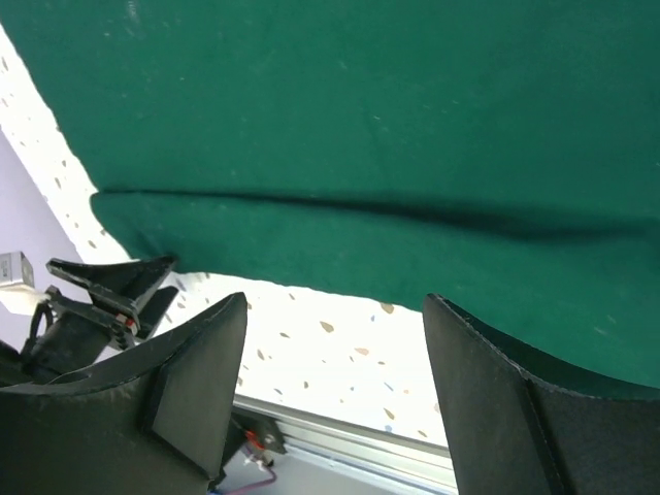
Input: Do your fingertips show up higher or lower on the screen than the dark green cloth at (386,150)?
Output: In the image, the fingertips appear lower than the dark green cloth at (386,150).
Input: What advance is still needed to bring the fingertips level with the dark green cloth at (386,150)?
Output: 6.2 inches ahead.
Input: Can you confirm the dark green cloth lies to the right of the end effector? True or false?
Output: true
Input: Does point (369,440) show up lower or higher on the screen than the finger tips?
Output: Point (369,440) is lower in the 2D image.
